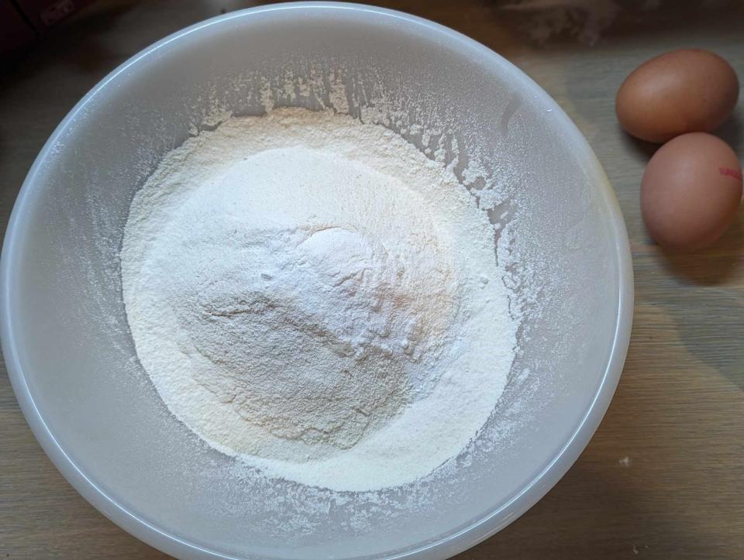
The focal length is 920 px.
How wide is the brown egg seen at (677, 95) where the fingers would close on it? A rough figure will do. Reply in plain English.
Probably around 4 cm.

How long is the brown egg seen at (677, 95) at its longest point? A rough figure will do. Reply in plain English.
Around 6 cm long.

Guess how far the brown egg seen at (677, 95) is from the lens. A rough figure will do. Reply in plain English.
Close to 42 cm.

